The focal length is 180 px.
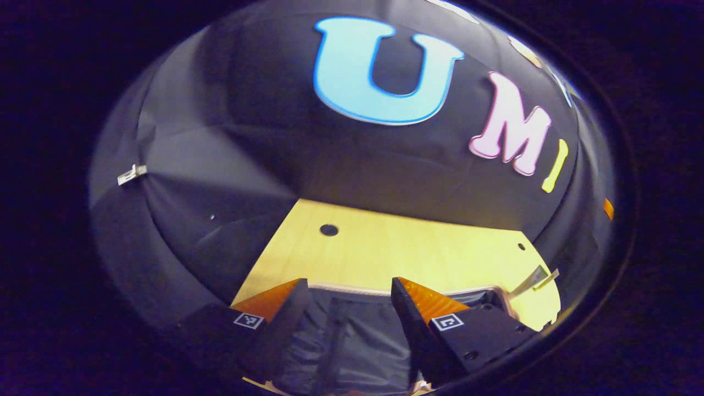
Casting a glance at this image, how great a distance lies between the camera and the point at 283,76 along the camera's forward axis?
276 mm

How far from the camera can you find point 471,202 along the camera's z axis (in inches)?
20.03

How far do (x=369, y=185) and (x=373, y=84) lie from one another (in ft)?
1.043

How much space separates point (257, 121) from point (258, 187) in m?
0.236

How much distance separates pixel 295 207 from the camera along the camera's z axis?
0.565 m

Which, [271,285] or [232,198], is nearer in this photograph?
[271,285]

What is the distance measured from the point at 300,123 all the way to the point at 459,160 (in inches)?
17.12

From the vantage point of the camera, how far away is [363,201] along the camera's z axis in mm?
563

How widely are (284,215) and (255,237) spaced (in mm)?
129

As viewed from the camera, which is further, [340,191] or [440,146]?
[340,191]

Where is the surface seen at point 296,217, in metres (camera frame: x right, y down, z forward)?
(-0.171, 0.056, 0.524)

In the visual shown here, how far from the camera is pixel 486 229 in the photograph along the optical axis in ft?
1.976

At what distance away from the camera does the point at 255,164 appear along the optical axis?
0.468 meters

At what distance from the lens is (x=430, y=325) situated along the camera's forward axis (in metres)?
0.063

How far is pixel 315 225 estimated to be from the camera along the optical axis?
50.7cm

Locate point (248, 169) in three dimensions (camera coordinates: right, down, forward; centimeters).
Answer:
(-31.3, -11.2, 46.1)

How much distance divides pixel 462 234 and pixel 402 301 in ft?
1.943

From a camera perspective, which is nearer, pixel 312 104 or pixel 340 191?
pixel 312 104

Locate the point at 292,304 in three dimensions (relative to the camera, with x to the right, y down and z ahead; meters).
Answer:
(-0.041, 0.081, 0.098)

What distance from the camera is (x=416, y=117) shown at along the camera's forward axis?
0.339 metres

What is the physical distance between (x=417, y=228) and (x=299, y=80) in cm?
58.9
